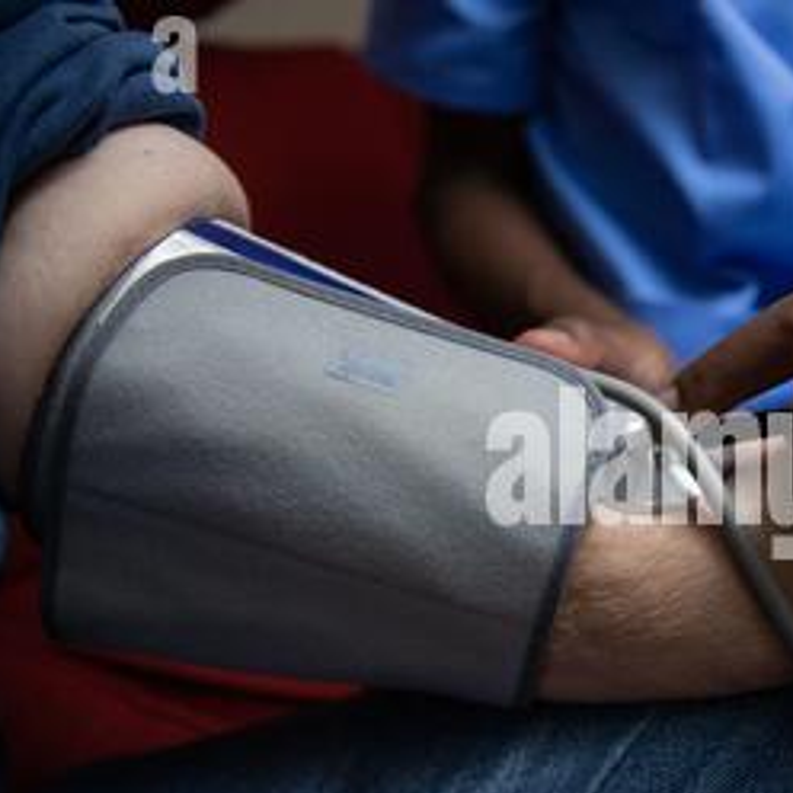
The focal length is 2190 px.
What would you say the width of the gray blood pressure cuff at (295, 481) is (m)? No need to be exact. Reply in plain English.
roughly 0.14 m
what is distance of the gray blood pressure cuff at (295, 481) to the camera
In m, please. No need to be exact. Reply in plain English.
0.56 m from the camera.
